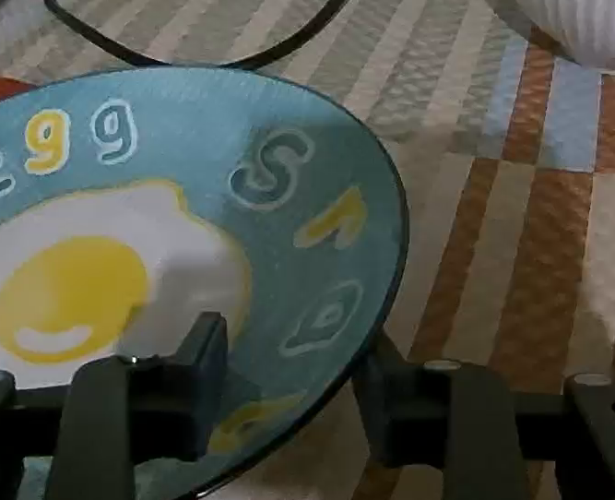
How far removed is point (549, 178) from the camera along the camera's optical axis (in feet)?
0.749

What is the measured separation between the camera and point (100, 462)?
2.78 inches

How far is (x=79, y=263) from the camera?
0.677 ft

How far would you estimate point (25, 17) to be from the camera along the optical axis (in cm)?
37.2

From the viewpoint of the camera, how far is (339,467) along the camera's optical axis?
16.8cm

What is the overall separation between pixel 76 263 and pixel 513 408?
15.7 cm

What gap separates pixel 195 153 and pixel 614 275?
5.48 inches

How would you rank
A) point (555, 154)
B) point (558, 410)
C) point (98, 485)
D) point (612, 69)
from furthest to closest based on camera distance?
1. point (612, 69)
2. point (555, 154)
3. point (558, 410)
4. point (98, 485)

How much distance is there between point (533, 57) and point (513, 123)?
49 millimetres

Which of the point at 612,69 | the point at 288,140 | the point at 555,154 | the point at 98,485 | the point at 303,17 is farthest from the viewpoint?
the point at 303,17

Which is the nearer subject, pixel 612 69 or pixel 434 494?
pixel 434 494

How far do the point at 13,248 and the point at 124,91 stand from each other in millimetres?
67

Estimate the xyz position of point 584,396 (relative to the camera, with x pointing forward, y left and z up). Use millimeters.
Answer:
(85, -37, -20)

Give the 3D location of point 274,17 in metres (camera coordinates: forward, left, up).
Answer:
(0.324, 0.016, 0.114)

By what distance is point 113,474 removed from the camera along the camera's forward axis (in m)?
0.068

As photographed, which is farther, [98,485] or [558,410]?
[558,410]

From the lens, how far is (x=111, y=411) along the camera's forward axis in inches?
3.22

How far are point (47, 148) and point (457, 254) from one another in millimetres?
145

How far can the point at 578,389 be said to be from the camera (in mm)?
87

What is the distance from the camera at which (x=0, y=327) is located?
19.0 centimetres

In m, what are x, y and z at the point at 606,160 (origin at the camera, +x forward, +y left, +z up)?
(0.230, -0.108, 0.030)

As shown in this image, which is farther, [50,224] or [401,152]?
[401,152]

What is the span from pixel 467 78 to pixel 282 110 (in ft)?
0.341
